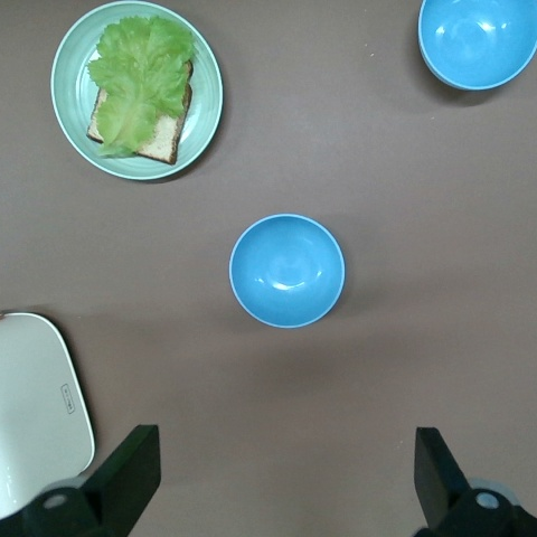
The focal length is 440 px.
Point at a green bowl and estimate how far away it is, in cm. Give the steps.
Position in the image: (73, 88)
Edge pixels: (52, 90), (222, 90)
Apparent size = 222 − 52 = 170 px
True size ≈ 20.4 cm
Distance = focal length × true size ÷ apparent size = 440 × 20.4 ÷ 170 = 52.8 cm
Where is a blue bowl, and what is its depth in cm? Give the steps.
Position in the image: (286, 267)
Edge pixels: (229, 270), (344, 270)
Apparent size = 344 − 229 = 115 px
True size ≈ 13.7 cm
Distance = focal length × true size ÷ apparent size = 440 × 13.7 ÷ 115 = 52.4 cm
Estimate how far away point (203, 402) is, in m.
0.59
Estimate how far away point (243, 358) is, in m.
0.58
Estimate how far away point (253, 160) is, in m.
0.55
